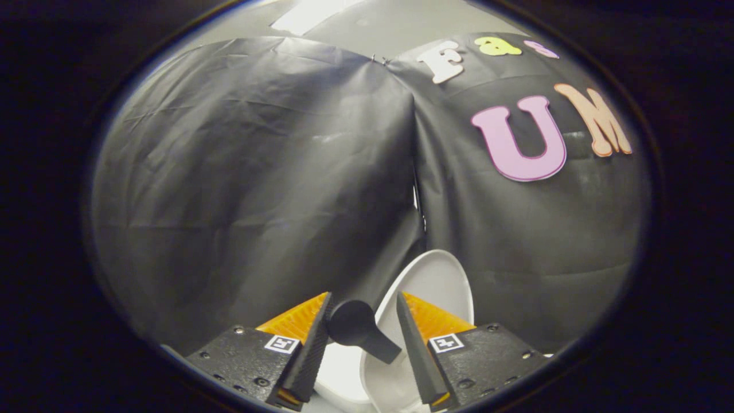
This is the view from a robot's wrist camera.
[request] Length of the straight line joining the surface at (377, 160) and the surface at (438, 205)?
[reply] 9.2 inches
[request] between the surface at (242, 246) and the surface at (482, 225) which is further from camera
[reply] The surface at (482, 225)
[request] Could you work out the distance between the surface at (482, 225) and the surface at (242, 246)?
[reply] 23.5 inches
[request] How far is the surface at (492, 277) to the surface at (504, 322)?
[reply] 7.7 inches
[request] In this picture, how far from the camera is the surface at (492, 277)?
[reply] 16.2 inches
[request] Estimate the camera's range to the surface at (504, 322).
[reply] 13.4 inches
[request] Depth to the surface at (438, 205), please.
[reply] 20.7 inches
